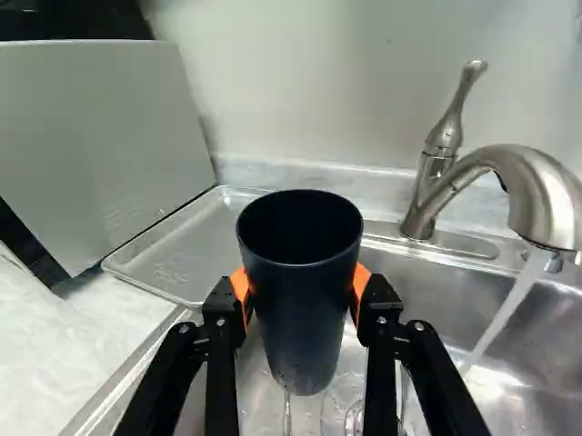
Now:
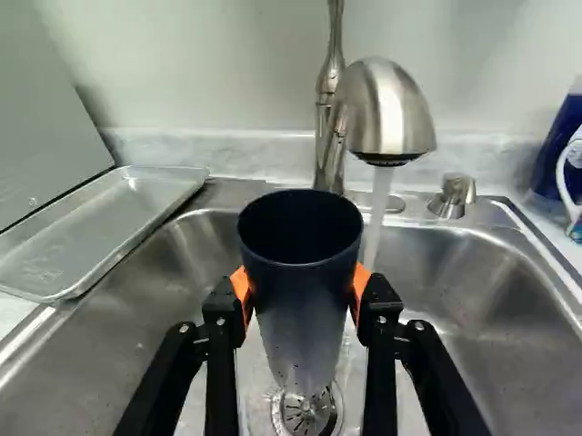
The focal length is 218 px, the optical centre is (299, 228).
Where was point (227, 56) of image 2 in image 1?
[333, 101]
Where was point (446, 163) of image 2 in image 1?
hidden
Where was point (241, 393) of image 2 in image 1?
[316, 410]
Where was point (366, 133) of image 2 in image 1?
[537, 223]
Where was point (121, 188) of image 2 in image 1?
[219, 205]
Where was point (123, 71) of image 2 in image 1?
[237, 107]
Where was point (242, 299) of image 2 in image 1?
on the gripper
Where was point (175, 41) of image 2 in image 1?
[288, 86]
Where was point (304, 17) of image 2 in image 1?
[414, 72]
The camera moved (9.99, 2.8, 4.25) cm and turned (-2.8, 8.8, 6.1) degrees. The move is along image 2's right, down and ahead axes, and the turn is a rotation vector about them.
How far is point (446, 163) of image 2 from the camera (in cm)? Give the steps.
Same point in image 1: hidden, so can't triangulate
Estimated depth ≈ 39.9 cm
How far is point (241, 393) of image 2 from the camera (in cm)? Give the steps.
Same point in image 1: (316, 410)
Lens distortion: small
Without the rotation = (316, 410) rotated by (2.8, -8.8, -6.1) degrees = (300, 391)
Shift in x = 300 - 241 = 59 px
Pixels from centre = 300 - 299 = 1 px
Depth = (focal length · move right - pixels from centre · move ahead) / shift = (218 · 9.99 - 1 · 4.25) / 59 = (2177.82 - 4.25) / 59 = 2173.57 / 59 = 36.8 cm
